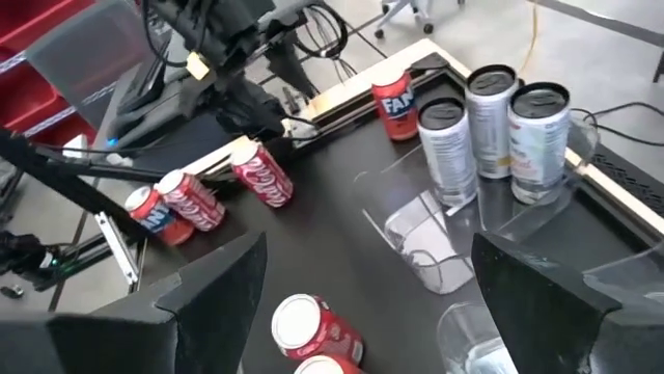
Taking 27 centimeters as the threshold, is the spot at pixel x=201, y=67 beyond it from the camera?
yep
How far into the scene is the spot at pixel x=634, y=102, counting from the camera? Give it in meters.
1.458 meters
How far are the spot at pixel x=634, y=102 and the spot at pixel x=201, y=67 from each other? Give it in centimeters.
182.8 centimeters
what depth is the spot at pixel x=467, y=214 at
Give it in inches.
18.7 inches
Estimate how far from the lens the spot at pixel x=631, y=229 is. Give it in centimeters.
37.6 centimeters
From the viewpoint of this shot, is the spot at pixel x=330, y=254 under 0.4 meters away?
nope
